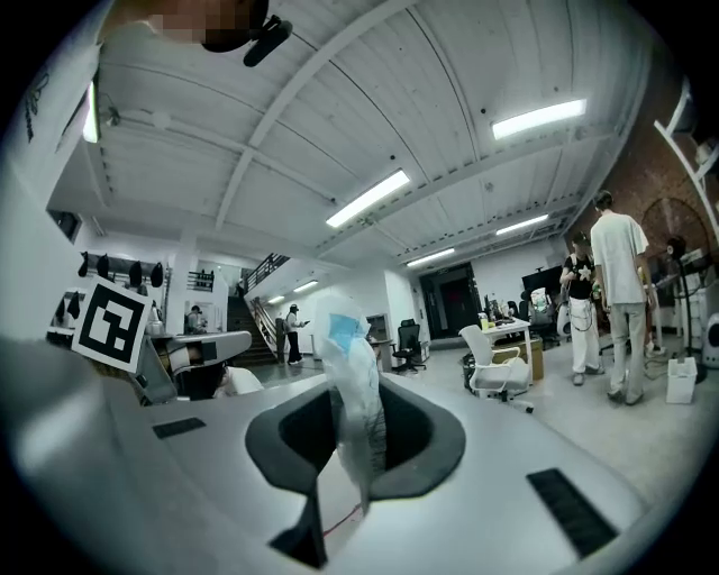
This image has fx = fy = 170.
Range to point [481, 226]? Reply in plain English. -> Along the camera's viewing axis, point [481, 226] is 328.9 cm out.
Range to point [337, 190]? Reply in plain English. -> Along the camera's viewing axis, point [337, 190] is 210.6 cm out.
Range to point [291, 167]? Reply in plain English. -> Along the camera's viewing axis, point [291, 167] is 146.7 cm out.
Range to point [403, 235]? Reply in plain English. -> Along the camera's viewing axis, point [403, 235] is 350.2 cm out.
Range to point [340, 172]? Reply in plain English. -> Along the camera's viewing axis, point [340, 172] is 181.8 cm out.
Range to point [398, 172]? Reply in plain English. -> Along the camera's viewing axis, point [398, 172] is 146.5 cm out.
